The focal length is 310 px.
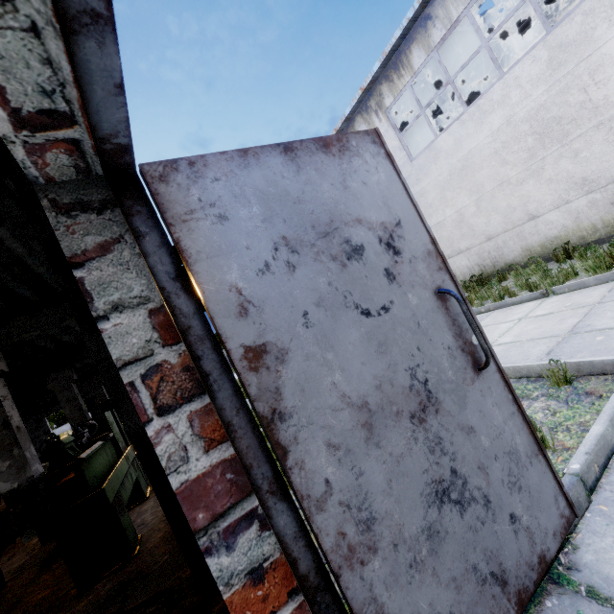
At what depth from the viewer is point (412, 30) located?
9.20m

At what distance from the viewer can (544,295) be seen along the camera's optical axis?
5.57m

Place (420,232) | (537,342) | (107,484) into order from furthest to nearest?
(537,342), (107,484), (420,232)

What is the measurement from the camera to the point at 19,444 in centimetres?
627

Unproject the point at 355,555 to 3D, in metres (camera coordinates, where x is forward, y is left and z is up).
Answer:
(1.03, -0.16, -0.83)

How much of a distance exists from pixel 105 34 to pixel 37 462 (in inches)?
352

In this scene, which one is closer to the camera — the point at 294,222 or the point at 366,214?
the point at 294,222

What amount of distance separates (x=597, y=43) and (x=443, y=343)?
9.31 metres

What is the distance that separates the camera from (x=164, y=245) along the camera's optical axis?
1.06 m

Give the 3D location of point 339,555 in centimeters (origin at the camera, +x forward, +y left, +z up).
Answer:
(100, -11, -81)

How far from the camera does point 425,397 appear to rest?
1301mm

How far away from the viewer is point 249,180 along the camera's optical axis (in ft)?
3.97

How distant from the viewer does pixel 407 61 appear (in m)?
9.65

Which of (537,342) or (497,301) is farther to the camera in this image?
(497,301)

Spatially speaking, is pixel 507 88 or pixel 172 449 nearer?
pixel 172 449

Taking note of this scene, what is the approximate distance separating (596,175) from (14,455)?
14080 millimetres

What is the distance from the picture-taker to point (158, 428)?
3.11 ft

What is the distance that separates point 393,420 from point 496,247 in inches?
407

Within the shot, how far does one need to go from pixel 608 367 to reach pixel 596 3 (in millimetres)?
8310

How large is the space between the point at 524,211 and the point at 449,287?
928 centimetres

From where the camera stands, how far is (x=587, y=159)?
719 centimetres

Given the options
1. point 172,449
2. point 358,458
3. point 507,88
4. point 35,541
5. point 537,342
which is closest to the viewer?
point 172,449

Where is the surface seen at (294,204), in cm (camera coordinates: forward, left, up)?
(127, 5, 42)
